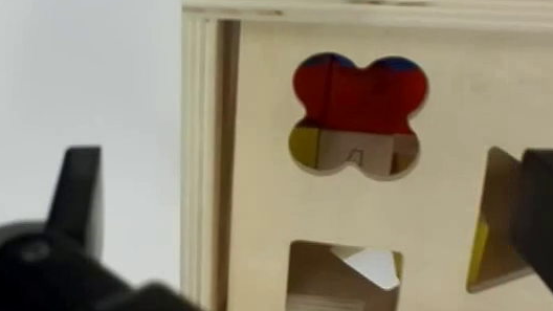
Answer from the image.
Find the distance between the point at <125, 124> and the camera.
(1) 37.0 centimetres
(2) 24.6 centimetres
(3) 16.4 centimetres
(1) 37.0 centimetres
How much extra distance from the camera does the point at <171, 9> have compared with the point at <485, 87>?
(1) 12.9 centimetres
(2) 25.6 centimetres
(1) 12.9 centimetres
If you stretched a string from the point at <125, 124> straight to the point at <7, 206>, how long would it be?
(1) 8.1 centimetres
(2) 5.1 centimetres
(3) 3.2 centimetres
(1) 8.1 centimetres
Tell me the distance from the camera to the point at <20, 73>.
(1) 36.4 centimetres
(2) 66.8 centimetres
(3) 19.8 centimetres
(1) 36.4 centimetres
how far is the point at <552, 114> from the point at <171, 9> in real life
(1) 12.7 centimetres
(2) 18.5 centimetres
(2) 18.5 centimetres
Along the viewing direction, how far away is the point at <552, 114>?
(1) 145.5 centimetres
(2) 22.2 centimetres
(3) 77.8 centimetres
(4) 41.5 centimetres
(2) 22.2 centimetres
